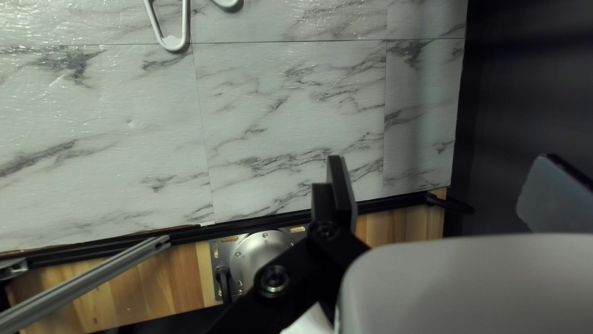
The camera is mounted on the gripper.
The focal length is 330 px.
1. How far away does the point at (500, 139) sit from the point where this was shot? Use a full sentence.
From the lens, the point at (500, 139) is about 68.0 centimeters away.
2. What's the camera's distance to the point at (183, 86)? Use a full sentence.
Judging by eye, the point at (183, 86) is 48.0 centimeters from the camera.
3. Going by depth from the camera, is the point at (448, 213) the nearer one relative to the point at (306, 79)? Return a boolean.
False
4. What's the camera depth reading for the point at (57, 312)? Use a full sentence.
The camera depth at the point at (57, 312) is 51.4 centimeters.
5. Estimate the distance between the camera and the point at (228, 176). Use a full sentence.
From the viewpoint of this photo, the point at (228, 176) is 53.4 centimeters away.
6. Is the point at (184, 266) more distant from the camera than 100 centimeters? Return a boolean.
False
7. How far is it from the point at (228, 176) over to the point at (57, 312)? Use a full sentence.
As the crow flies, the point at (228, 176) to the point at (57, 312) is 34.0 centimeters.
